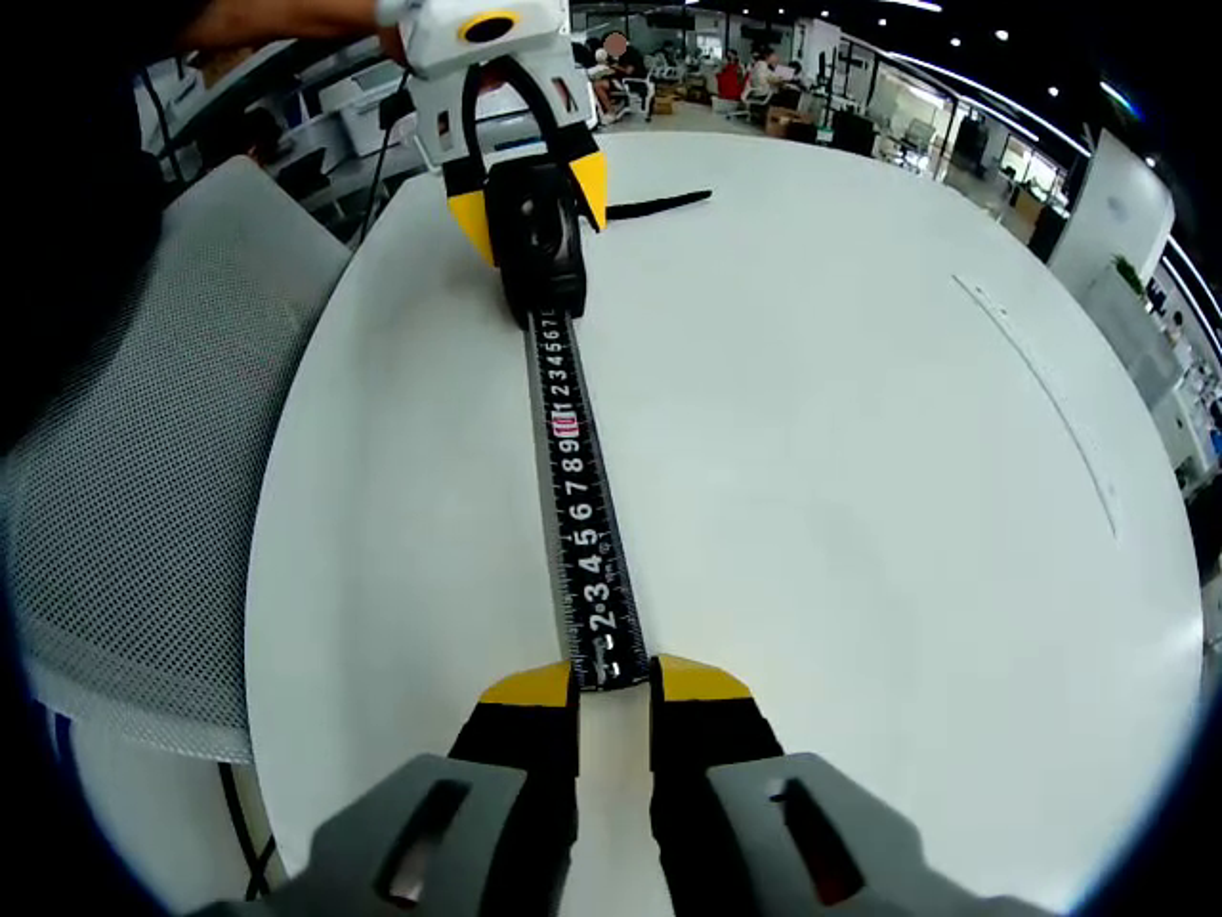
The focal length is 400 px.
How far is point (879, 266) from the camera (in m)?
0.25
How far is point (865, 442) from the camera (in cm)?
16.7
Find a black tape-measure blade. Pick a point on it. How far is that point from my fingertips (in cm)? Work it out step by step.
Where the fingertips would meet: pixel (630, 657), depth ≈ 12.5 cm
Black tape-measure blade: pixel (608, 658), depth ≈ 11.5 cm
Ahead = object depth - fingertip depth = 11.5 - 12.5 = -1.0 cm
Right of the fingertips ≈ -0.7 cm
Down from the fingertips ≈ -0.5 cm
Straight-line distance = √(ahead² + right² + down²) = √((-1.0)² + (-0.7)² + (-0.5)²) = 1.3 cm
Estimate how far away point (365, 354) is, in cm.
21.0
